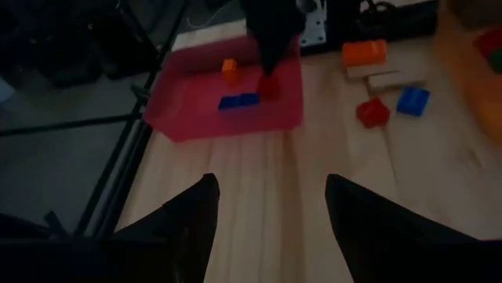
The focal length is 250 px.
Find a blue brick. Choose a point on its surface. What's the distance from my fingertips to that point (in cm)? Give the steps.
Where the fingertips would meet: pixel (276, 188), depth: about 11.0 cm
Blue brick: pixel (413, 98), depth: about 34.3 cm
Forward = object depth - fingertip depth = 34.3 - 11.0 = 23.3 cm
Right of the fingertips: about 21.0 cm
Down from the fingertips: about -8.1 cm
Total distance = sqrt(forward^2 + right^2 + down^2) = sqrt(23.3^2 + 21.0^2 + (-8.1)^2) = 32.4 cm
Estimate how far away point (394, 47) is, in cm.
43.5
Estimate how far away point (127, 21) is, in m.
1.94
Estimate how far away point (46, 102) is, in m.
2.44
